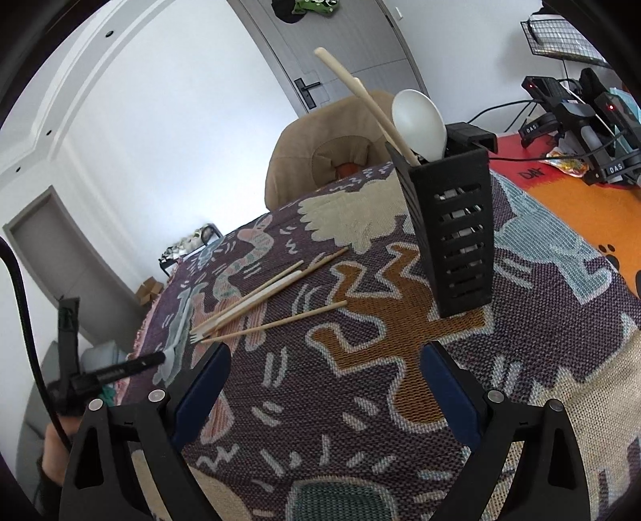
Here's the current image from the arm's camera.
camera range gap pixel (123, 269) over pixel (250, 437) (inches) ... 73.9
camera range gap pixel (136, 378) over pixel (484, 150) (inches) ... 8.2
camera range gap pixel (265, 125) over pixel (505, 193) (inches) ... 45.3
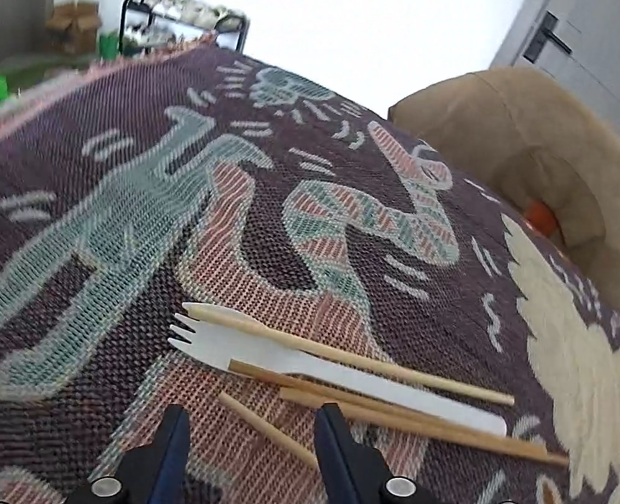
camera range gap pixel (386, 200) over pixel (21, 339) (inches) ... 6.1
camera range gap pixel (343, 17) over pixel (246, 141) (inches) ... 43.9
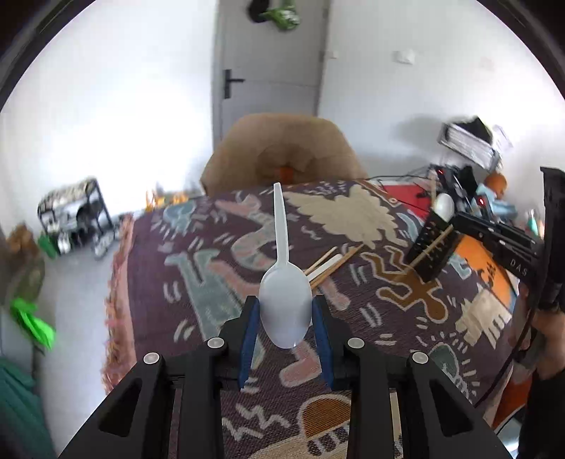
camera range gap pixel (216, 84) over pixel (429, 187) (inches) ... 18.4
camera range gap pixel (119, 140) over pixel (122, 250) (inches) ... 30.0
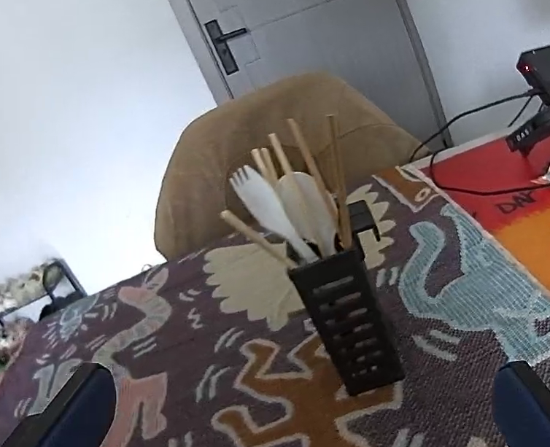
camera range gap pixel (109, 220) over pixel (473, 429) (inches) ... 67.0
